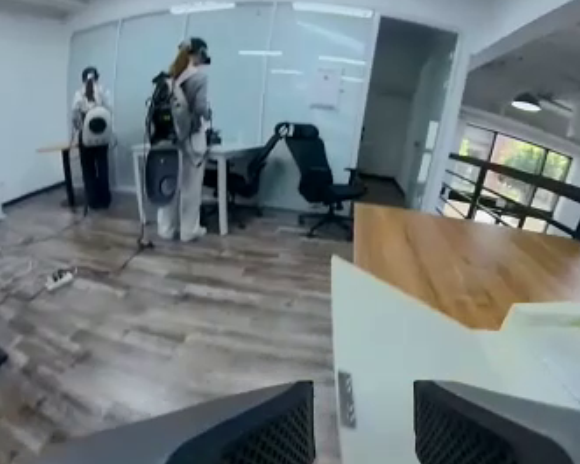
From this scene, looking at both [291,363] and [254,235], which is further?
[254,235]

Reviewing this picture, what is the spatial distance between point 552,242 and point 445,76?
267.5 cm

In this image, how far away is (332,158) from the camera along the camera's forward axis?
115.02 inches

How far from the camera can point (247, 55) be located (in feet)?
8.995

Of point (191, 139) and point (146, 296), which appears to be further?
point (191, 139)

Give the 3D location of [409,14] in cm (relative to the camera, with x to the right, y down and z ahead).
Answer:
(106.3, -232.2, 216.3)

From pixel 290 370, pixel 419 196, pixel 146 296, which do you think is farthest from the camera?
pixel 419 196

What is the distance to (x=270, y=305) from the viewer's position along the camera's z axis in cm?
157.4

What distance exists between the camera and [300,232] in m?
2.620

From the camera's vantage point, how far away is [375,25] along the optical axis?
7.616ft

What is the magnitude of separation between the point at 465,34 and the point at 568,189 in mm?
2270

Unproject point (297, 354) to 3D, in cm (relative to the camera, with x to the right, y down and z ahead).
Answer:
(1.3, 59.3, 122.2)

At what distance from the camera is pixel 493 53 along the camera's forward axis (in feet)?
6.025

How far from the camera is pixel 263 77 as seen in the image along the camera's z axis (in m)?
2.792

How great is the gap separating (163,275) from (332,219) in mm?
1600

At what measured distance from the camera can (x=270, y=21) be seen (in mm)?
2567

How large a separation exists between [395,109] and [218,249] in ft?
15.746

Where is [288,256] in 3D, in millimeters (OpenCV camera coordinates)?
(-18, 194, 2141)

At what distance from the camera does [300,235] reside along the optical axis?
2524 millimetres

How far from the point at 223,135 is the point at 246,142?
29.0cm

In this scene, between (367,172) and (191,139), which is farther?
(367,172)

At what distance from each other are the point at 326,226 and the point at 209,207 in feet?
4.288

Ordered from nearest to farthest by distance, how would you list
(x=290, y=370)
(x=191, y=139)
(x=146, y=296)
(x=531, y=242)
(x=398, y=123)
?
(x=531, y=242)
(x=290, y=370)
(x=146, y=296)
(x=191, y=139)
(x=398, y=123)
